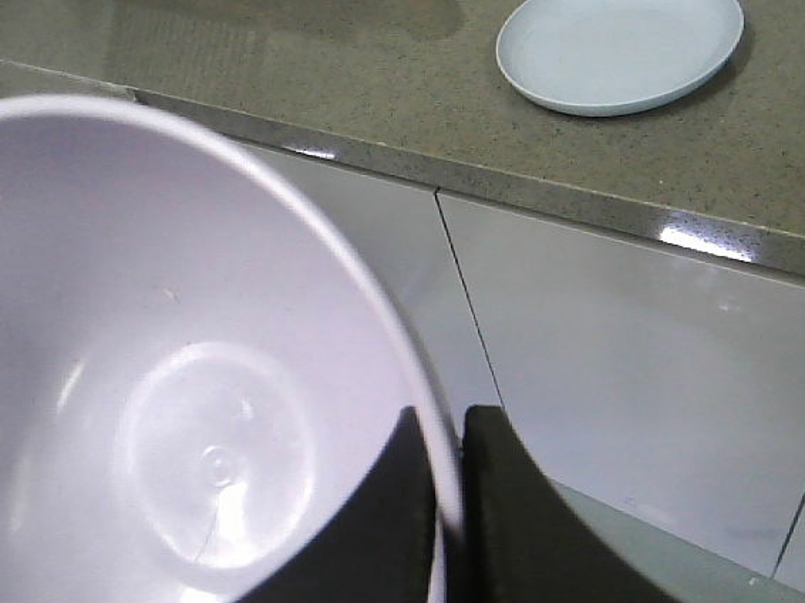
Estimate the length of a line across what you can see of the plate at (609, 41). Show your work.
True span ≈ 22.4 cm
Edges: (499, 64), (743, 15)
Span in the image = √((743 − 499)² + (64 − 15)²) = 249 px
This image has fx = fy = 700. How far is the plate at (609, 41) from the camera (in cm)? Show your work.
Depth = focal length × true span ÷ span in the image = 700 × 22.4 ÷ 249 = 63.0 cm
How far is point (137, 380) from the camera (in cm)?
16.5
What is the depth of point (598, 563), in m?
0.07
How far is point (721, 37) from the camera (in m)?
0.65
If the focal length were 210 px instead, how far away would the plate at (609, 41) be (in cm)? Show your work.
Depth = focal length × true span ÷ span in the image = 210 × 22.4 ÷ 249 = 18.9 cm
